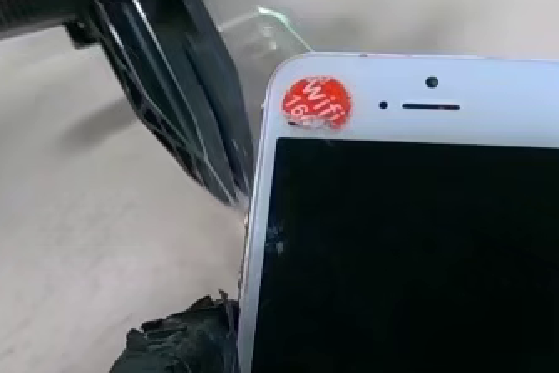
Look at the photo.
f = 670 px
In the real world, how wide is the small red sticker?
1.1 centimetres

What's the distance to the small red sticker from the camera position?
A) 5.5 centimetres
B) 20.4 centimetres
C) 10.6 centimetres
C

